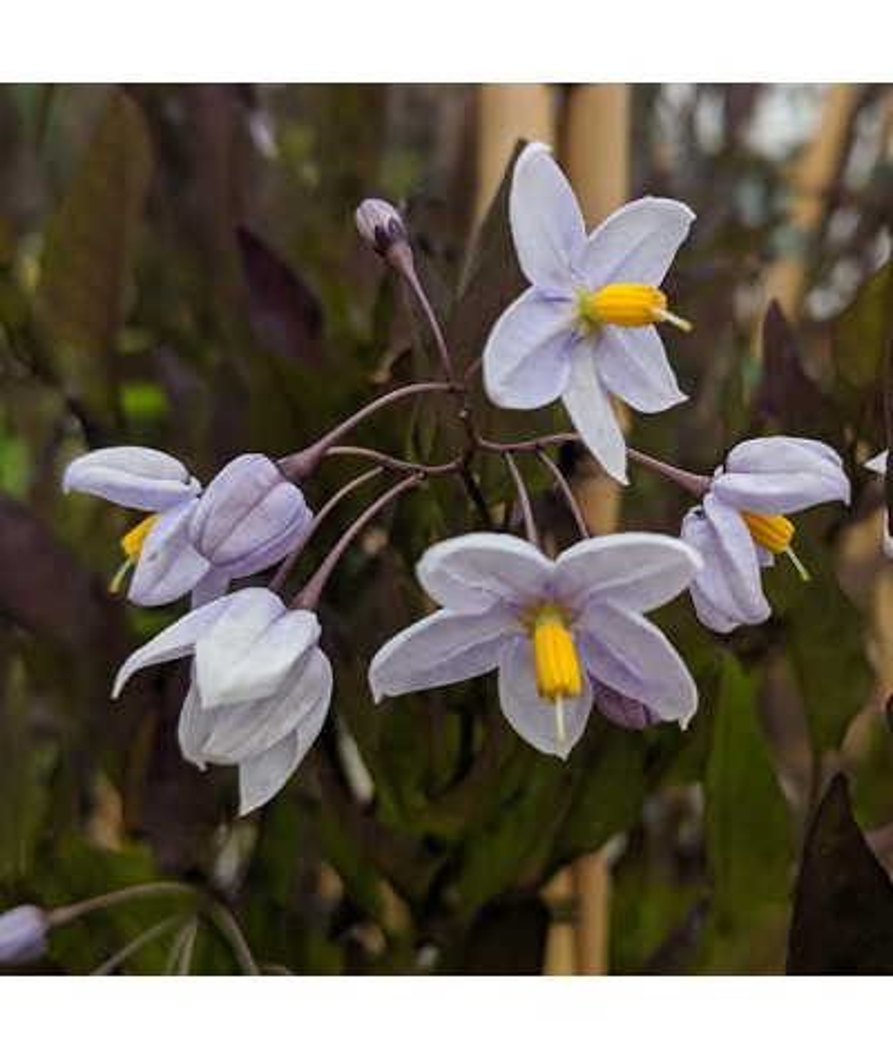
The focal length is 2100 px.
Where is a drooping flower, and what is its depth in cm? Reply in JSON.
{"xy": [583, 309], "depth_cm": 19.8}
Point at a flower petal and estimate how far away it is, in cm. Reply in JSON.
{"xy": [284, 751], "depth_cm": 19.7}
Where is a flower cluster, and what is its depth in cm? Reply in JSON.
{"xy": [478, 572], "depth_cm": 18.3}
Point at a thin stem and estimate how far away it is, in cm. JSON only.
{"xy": [338, 432], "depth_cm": 19.8}
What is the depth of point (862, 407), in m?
0.250
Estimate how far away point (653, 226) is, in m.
0.198
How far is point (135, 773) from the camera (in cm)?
25.2
